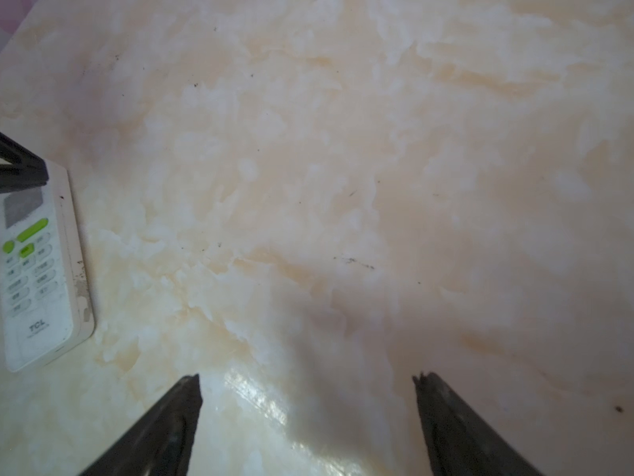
In this image, the depth of point x=275, y=95 is roughly 7.2 inches.
From where the picture was taken, point x=414, y=250 is about 5.6 inches away.
Point x=308, y=288 has a depth from the camera of 5.9 inches.
Of point x=467, y=314 and point x=44, y=398, the more distant from the viewpoint is point x=44, y=398.
Point x=552, y=79 lies at roughly 5.8 inches from the camera.
Point x=266, y=329 has a depth from the camera of 5.8 inches.
In the real scene, point x=266, y=329 and point x=308, y=288 are separated by 1.3 inches, point to point.
Measured in 3D, the distance from point x=44, y=398 to point x=414, y=250 is 9.9 inches.
